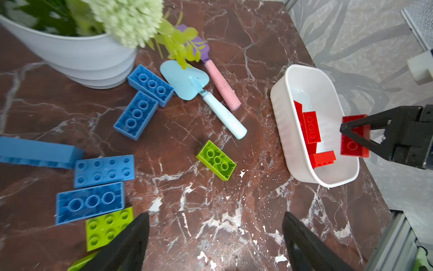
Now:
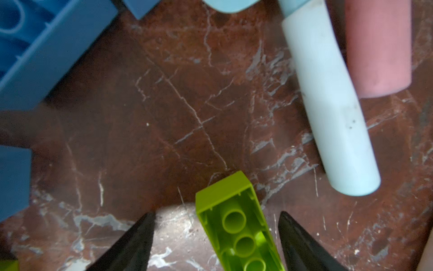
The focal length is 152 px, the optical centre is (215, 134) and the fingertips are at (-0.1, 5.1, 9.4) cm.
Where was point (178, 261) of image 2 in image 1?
[196, 187]
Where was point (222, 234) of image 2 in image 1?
[208, 160]
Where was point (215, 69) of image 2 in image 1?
[188, 115]
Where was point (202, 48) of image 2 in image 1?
[182, 110]
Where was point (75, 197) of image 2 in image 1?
[152, 170]
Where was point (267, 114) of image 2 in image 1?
[209, 124]
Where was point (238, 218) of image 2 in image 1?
[211, 152]
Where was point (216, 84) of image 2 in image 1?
[190, 119]
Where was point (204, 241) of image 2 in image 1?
[203, 176]
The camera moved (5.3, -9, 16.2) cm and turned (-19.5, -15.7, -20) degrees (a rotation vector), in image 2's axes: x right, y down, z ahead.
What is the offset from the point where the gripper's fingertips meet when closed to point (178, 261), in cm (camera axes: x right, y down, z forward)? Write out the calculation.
Same point in image 1: (196, 187)
Lens distortion: small
Without the rotation = (196, 187) rotated by (19.5, 15.7, 20) degrees = (230, 132)
Shift in y = 132 − 261 = -129 px
Pixels from centre = 132 − 134 = -2 px
Depth = (focal length × move down − pixels from centre × move ahead) ÷ shift = (152 × (-9) − (-2) × 16.2) ÷ (-129) = (-1368 − (-32.4)) ÷ (-129) = -1335.6 ÷ (-129) = 10.4 cm
Right of the camera ≈ -2.5 cm
Down from the camera ≈ 8.1 cm
Offset = (right, down, depth) − fingertips = (-2.5, 8.1, 10.4) − (-0.1, 5.1, 9.4) = (-2.4, 3.0, 1.0) cm
Between the fingers? no
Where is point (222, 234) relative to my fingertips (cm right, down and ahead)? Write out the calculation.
Same point in image 1: (208, 160)
Lens distortion: small
Without the rotation = (208, 160) rotated by (19.5, 15.7, 20) degrees = (250, 112)
Shift in y = 112 − 234 = -122 px
Pixels from centre = 112 − 134 = -22 px
Depth = (focal length × move down − pixels from centre × move ahead) ÷ shift = (152 × (-9) − (-22) × 16.2) ÷ (-122) = (-1368 − (-356.4)) ÷ (-122) = -1011.6 ÷ (-122) = 8.3 cm
Right of the camera ≈ 0.4 cm
Down from the camera ≈ 5.1 cm
Offset = (right, down, depth) − fingertips = (0.4, 5.1, 8.3) − (-0.1, 5.1, 9.4) = (0.5, 0.0, -1.1) cm
Between the fingers? yes
